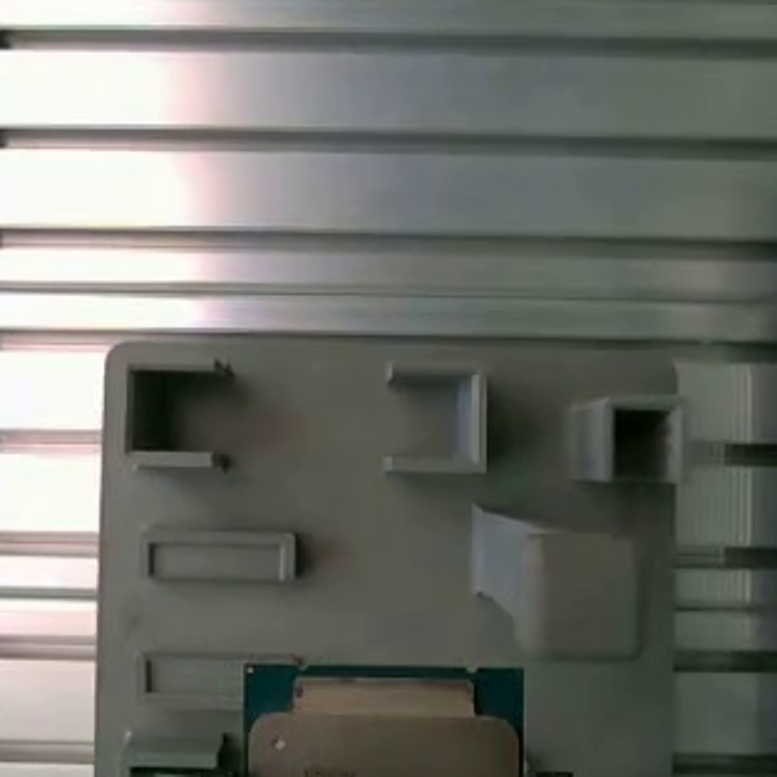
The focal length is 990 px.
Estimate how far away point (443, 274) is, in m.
0.383
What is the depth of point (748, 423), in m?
0.379
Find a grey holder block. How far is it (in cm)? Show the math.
Position in the image: (567, 587)
Edges: (556, 529), (556, 656)
Apparent size = 656 - 529 = 127 px
Physical size ≈ 3.0 cm
Distance from the camera = focal length × physical size / apparent size = 990 × 3.0 / 127 = 23.4 cm
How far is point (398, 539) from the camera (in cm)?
37.3
